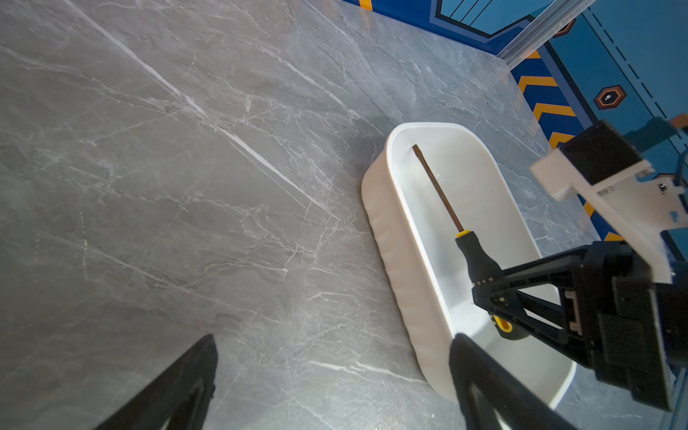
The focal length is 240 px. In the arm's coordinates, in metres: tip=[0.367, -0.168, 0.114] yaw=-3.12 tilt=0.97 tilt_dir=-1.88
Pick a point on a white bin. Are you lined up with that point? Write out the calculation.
White bin: pixel (398, 268)
Where the gripper would land if lowered straight down: (276, 341)
Offset right in the picture ≈ 0.095 m
Offset up in the picture ≈ 0.053 m
Picture right, in the arm's axes = (cos(yaw), sin(yaw)) = (cos(-3.12), sin(-3.12)) = (-1.000, -0.022)
Picture up, in the arm's axes = (-sin(yaw), cos(yaw)) = (0.022, -1.000)
Move = offset right × picture right + offset up × picture up = 0.095 × (-1.000, -0.022) + 0.053 × (0.022, -1.000) = (-0.094, -0.055) m
Target = tip + move = (0.367, -0.168) + (-0.094, -0.055) = (0.273, -0.223) m
Distance to move = √((-0.094)² + (-0.055)²) = 0.109 m
Lined up (within 0.02 m)? 0.109 ≥ 0.02, so no
